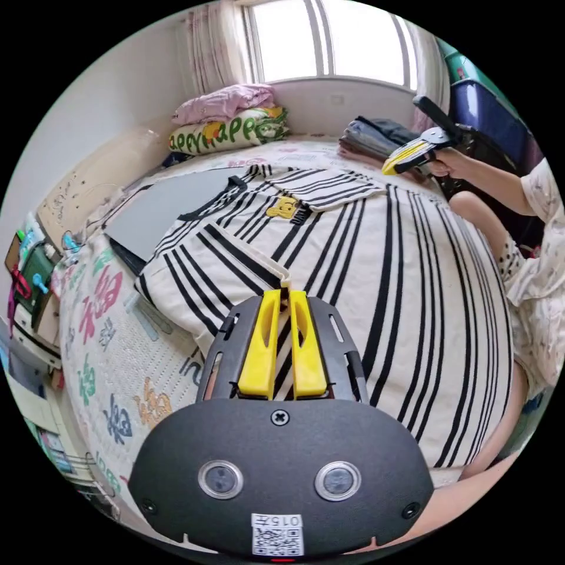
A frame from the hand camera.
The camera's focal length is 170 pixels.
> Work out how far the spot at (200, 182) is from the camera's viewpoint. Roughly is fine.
The depth is 52 cm.
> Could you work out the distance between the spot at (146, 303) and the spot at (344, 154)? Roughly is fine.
They're about 91 cm apart.
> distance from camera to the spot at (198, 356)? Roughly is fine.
The camera is 18 cm from the spot at (198, 356).
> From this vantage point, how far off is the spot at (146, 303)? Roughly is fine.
Approximately 24 cm.
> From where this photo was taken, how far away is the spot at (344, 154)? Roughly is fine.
It's 59 cm away.
